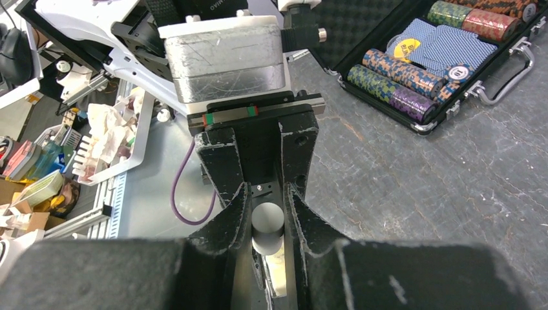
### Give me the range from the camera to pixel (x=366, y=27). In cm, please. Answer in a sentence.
The depth of pixel (x=366, y=27) is 56.6 centimetres.

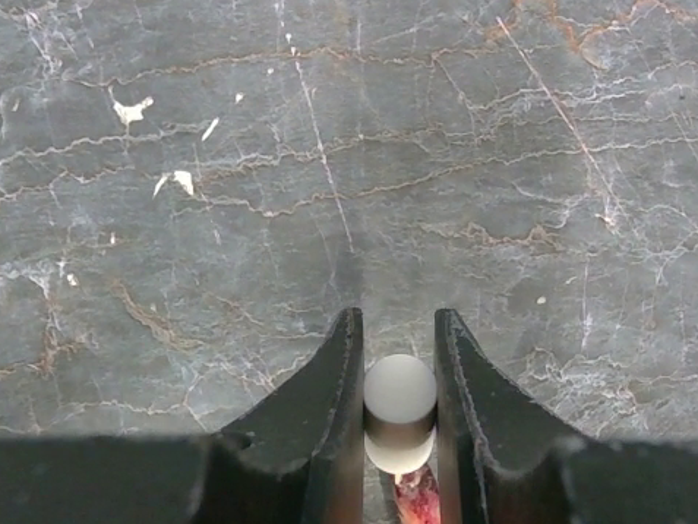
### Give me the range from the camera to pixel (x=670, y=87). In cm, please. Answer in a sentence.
The depth of pixel (x=670, y=87) is 22.1 centimetres.

